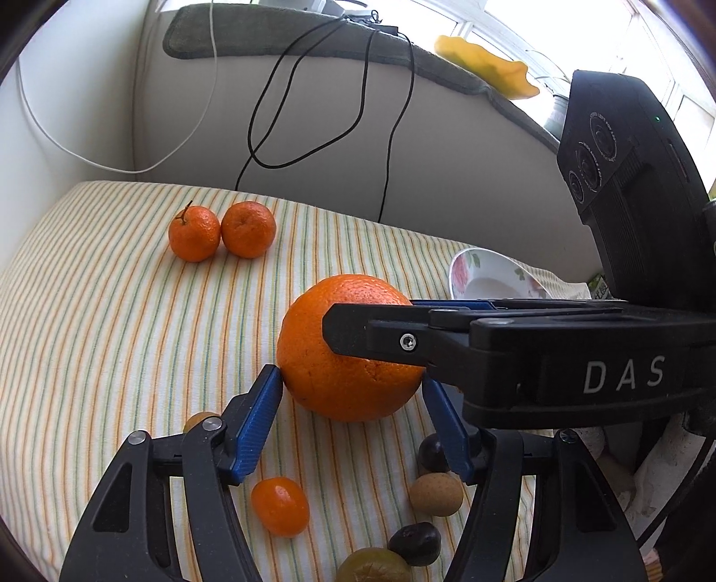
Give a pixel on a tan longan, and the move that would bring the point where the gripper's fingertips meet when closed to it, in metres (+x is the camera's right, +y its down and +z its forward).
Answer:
[435,493], offset (0.040, 0.060, -0.026)

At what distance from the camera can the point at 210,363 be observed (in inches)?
5.06

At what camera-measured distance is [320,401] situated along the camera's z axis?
106mm

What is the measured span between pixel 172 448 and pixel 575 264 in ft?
2.857

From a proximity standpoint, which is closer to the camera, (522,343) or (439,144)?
(522,343)

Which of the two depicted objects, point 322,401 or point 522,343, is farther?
point 322,401

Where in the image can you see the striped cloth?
[112,313]

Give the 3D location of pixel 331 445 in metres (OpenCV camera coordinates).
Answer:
(-0.011, 0.074, 0.125)

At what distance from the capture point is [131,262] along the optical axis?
0.467 ft

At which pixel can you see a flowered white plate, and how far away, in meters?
(491, 277), 0.241 meters

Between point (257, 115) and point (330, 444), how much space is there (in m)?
0.355

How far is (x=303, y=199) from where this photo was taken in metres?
0.389

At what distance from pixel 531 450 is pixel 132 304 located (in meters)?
0.203

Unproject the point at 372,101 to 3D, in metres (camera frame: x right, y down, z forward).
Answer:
(0.025, -0.246, 0.281)

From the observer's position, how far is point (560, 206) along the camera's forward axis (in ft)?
1.407

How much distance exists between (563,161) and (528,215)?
430 millimetres

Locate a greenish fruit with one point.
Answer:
(373,566)

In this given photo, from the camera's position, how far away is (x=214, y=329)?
0.141 m

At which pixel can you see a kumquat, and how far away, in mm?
(280, 506), 84 mm

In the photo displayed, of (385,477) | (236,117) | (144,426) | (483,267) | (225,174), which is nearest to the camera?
(144,426)

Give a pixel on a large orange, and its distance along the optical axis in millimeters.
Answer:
[343, 388], 103 millimeters

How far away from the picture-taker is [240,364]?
135 millimetres

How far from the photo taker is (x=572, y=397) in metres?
0.037
